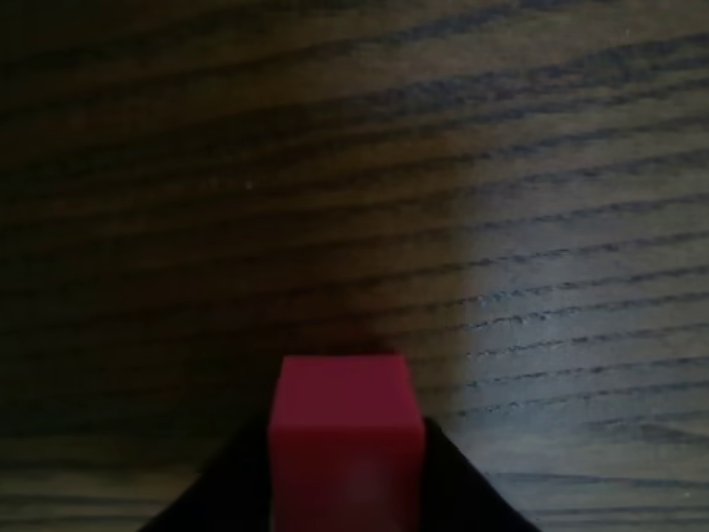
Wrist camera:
Prompt: The red cube at (346, 421) further away than pixel (177, 327)?
A: Yes
B: No
Response: B

Prompt: How much is the distance from pixel (495, 204) to the red cube at (346, 421)?
A: 0.051 m
B: 0.016 m
C: 0.089 m
D: 0.029 m
Response: A

Prompt: How far off is pixel (118, 237) from whoever took this picture?
A: 0.180 m
B: 0.347 m
C: 0.048 m
D: 0.093 m
Response: D

Prompt: How much farther from the camera is pixel (486, 355) than pixel (421, 473)?
A: 0.023 m
B: 0.043 m
C: 0.012 m
D: 0.006 m
Response: A

